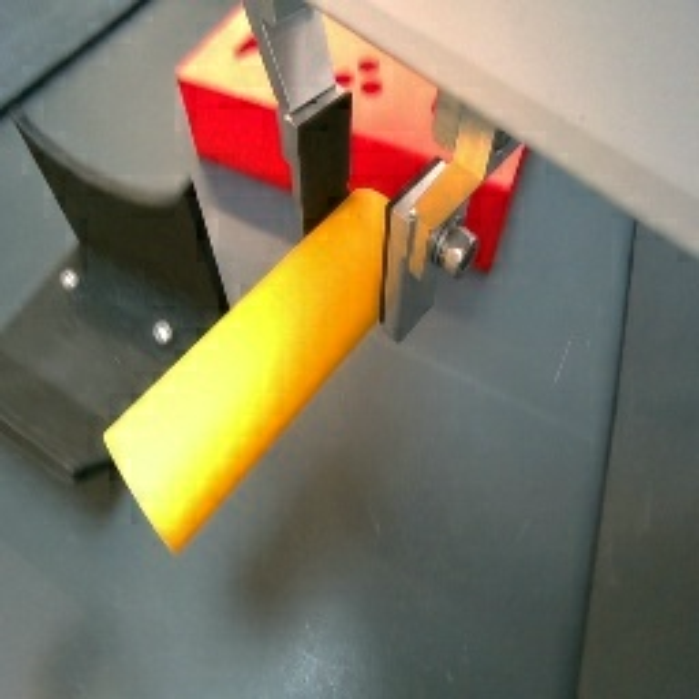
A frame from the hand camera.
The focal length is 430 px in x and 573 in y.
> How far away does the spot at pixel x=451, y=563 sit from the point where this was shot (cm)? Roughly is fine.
around 19 cm
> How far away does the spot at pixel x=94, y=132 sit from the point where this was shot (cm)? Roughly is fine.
around 35 cm
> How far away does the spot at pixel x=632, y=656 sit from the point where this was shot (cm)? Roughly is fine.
around 15 cm
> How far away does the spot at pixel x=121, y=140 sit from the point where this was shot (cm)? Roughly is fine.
around 35 cm
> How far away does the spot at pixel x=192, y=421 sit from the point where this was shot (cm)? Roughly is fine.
around 12 cm
